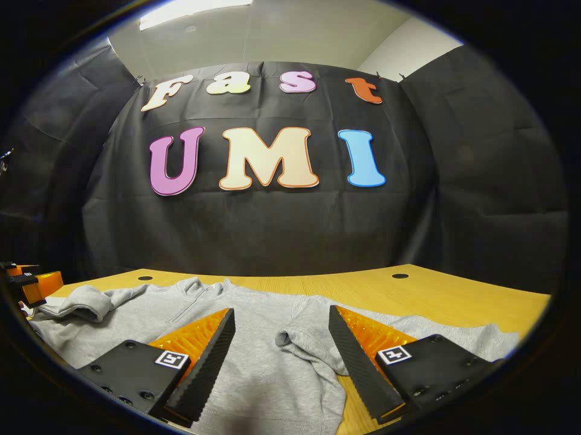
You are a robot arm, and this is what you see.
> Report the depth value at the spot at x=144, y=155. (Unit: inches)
about 27.3 in
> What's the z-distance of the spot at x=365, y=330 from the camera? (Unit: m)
about 0.092 m
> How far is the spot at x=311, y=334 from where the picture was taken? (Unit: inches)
about 9.1 in
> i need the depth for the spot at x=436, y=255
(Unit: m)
about 0.761 m
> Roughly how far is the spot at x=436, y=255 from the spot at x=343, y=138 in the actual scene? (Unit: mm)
about 787 mm
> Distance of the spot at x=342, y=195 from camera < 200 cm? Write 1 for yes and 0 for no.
1
